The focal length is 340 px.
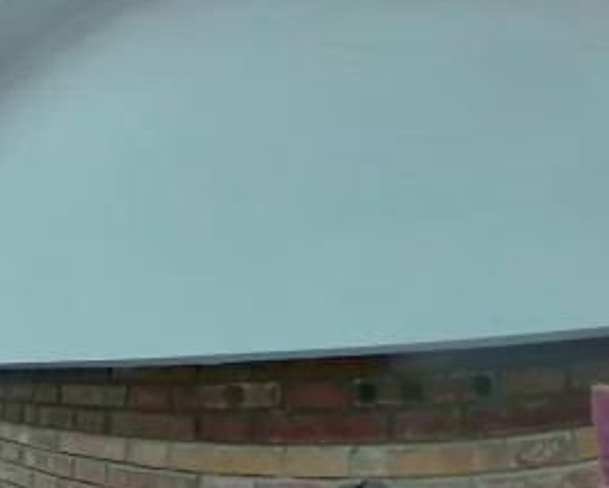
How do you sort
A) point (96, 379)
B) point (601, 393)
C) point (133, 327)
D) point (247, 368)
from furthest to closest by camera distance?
point (96, 379) > point (247, 368) > point (133, 327) > point (601, 393)

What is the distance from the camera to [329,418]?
0.54 meters

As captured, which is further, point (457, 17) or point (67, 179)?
point (67, 179)

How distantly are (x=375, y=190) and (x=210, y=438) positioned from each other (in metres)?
0.53

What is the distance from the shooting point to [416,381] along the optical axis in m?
0.52

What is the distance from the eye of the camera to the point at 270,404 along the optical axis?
578mm

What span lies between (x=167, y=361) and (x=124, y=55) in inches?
41.20

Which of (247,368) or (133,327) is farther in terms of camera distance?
(247,368)

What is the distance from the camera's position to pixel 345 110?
0.62 m

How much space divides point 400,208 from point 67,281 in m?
0.68

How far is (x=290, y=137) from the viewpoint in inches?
25.01

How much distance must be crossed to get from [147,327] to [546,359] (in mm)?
674

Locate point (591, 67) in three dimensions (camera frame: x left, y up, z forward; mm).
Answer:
(-521, 368, 510)

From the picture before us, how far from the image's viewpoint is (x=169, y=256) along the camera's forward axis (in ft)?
1.98

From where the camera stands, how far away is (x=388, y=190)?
0.52 m

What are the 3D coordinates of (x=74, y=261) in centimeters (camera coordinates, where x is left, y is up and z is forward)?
(49.5, -2.0, 69.7)

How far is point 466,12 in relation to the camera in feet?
2.16

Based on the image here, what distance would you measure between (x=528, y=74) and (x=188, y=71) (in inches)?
30.43

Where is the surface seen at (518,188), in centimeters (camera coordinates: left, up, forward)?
(-31.1, 9.4, 45.8)

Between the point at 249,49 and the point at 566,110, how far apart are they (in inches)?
27.58

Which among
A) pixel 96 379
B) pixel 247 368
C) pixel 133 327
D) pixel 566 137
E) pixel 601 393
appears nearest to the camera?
pixel 601 393

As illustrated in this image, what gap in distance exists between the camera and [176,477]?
565 mm

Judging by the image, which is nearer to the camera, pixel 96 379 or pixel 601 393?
pixel 601 393
